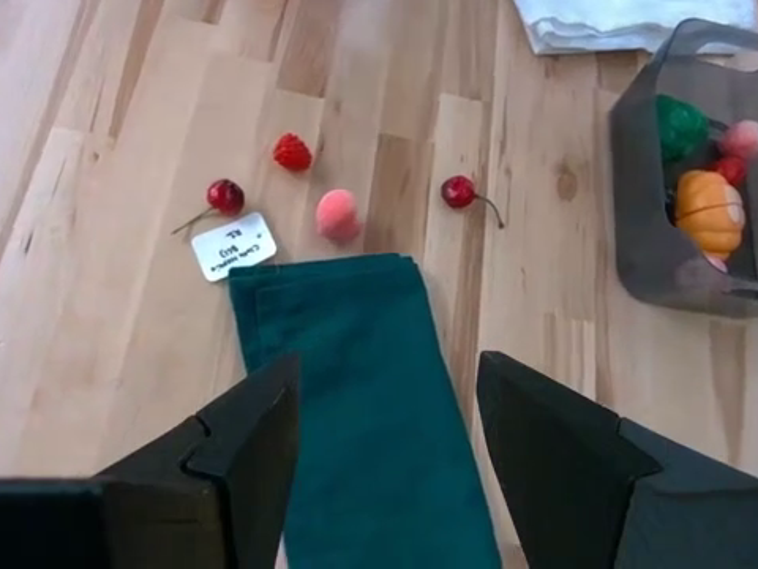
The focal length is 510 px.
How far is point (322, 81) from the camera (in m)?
0.392
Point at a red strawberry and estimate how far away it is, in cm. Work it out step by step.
Pixel: (291, 152)
Edges: (278, 140), (306, 168)
Span in pixels = √((306 − 278)² + (168 − 140)²) = 40 px
Real span ≈ 2.6 cm
Depth = focal length × real span ÷ span in pixels = 510 × 2.6 ÷ 40 = 33.1 cm
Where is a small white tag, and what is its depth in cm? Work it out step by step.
Pixel: (239, 244)
Edges: (198, 262), (268, 233)
Span in pixels = √((268 − 198)² + (262 − 233)²) = 76 px
Real span ≈ 4.9 cm
Depth = focal length × real span ÷ span in pixels = 510 × 4.9 ÷ 76 = 32.9 cm
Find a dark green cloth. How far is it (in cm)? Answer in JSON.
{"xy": [389, 511], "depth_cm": 30.1}
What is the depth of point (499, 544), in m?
0.314
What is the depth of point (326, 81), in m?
0.393
